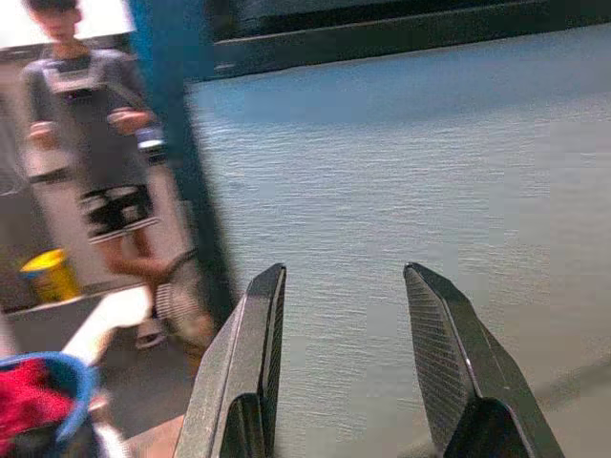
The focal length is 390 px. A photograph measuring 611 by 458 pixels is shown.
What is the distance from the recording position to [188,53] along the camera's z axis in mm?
225

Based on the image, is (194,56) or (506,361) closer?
(506,361)

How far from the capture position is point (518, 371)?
0.229ft

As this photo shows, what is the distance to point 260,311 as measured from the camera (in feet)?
0.264

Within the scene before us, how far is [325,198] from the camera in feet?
0.882

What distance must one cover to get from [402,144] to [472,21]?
0.287 feet

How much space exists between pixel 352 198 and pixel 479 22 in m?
0.139

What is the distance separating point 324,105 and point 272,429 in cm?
21.1

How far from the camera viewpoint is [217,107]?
238 mm

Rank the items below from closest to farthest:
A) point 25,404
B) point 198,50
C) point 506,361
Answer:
point 506,361, point 198,50, point 25,404

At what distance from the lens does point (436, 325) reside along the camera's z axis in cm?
8.2

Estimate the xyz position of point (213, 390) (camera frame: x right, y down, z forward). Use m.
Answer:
(-0.016, 0.029, 0.066)

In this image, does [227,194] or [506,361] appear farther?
[227,194]

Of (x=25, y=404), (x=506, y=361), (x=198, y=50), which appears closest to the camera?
(x=506, y=361)

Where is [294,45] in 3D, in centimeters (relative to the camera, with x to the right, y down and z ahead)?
(-0.8, -10.8, 23.3)

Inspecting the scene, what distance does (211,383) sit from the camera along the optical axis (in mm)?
67

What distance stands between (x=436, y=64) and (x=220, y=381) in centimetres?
24.8

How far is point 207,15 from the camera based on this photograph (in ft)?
0.720

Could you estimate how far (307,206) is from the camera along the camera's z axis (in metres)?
0.268

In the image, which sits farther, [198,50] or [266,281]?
[198,50]

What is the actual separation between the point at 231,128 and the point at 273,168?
3.7 centimetres

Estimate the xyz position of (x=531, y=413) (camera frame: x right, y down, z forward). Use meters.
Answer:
(0.036, 0.031, 0.063)

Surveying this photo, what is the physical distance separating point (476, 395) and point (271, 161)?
21.0 cm
